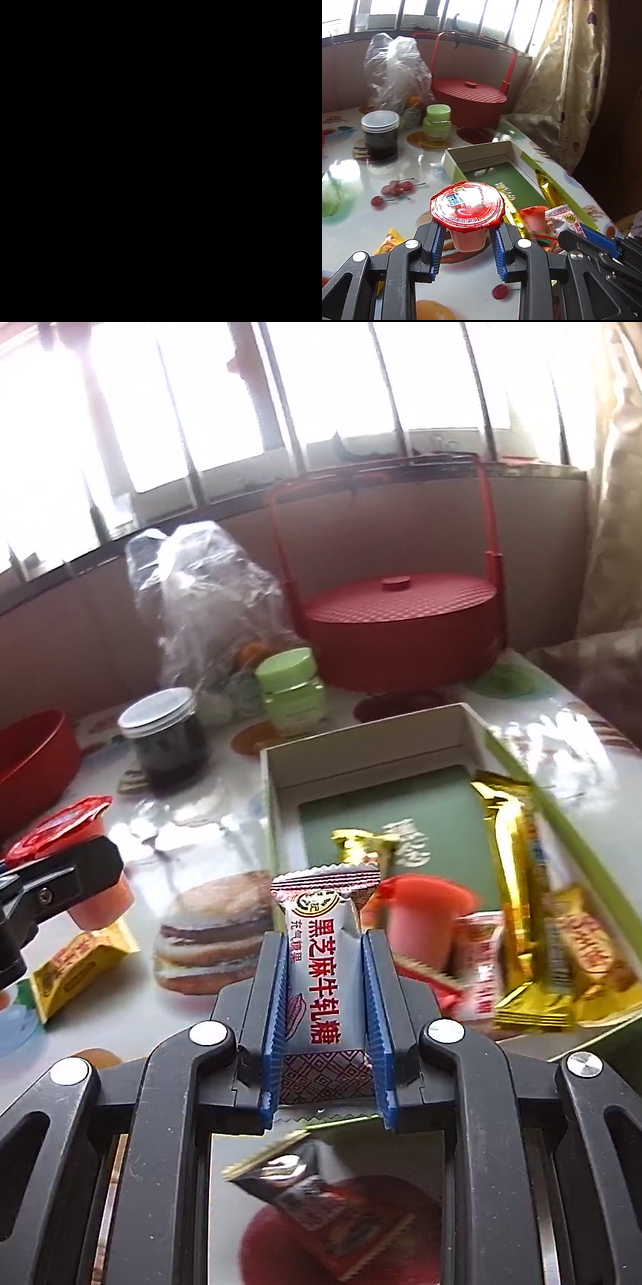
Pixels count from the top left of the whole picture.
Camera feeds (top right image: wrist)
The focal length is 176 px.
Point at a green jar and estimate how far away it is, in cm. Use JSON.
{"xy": [438, 122], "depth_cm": 33.6}
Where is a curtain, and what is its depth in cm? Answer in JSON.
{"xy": [561, 88], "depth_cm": 59.6}
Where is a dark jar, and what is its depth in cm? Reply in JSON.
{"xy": [381, 135], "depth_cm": 27.3}
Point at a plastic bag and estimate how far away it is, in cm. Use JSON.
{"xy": [395, 71], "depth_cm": 30.5}
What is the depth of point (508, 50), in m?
0.591
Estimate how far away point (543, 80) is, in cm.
65.6
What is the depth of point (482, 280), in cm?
16.9
